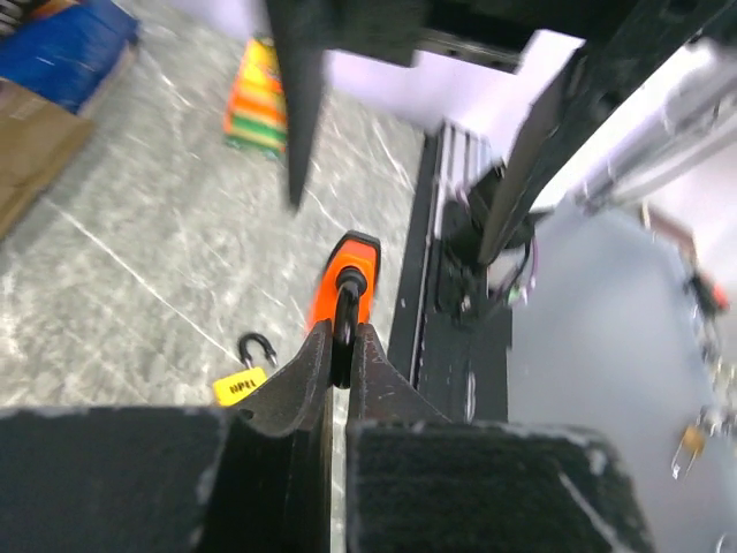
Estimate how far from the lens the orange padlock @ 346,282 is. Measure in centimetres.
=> 15.4 cm.
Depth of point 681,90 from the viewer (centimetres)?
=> 67.8 cm.
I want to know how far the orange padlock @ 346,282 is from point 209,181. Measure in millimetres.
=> 417 mm.
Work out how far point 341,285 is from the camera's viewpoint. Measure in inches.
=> 6.1 in.
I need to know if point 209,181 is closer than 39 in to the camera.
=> Yes.
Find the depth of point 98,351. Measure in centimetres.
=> 37.7 cm.
